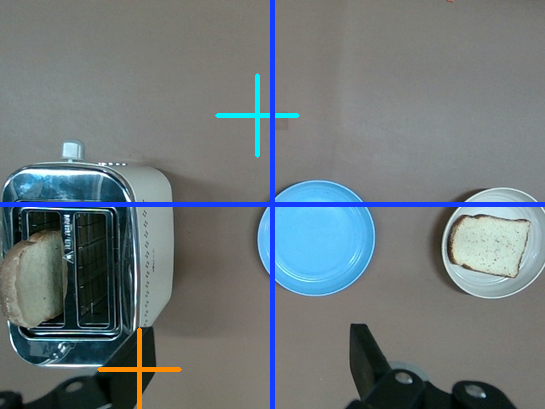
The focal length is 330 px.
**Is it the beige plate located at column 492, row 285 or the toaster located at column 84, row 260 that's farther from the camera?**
the beige plate

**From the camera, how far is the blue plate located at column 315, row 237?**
roughly 568 mm

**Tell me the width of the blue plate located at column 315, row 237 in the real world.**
roughly 200 mm

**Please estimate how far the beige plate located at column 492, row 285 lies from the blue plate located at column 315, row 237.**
roughly 334 mm

